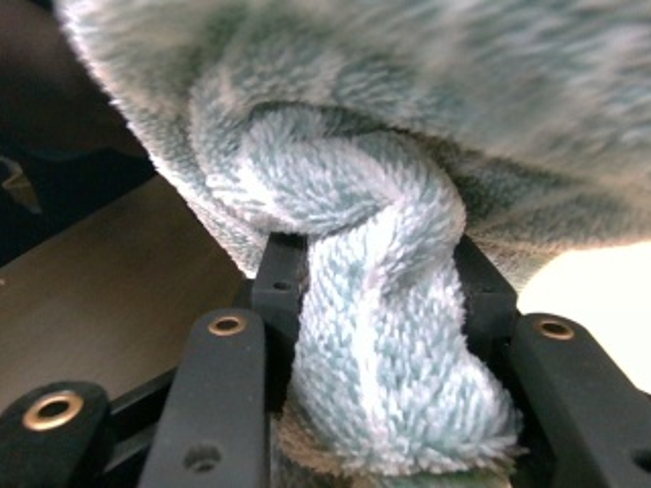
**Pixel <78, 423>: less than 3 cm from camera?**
no

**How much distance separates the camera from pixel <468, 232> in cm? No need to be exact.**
10

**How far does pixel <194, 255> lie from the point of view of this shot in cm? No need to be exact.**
25

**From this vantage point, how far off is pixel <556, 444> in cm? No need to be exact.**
6

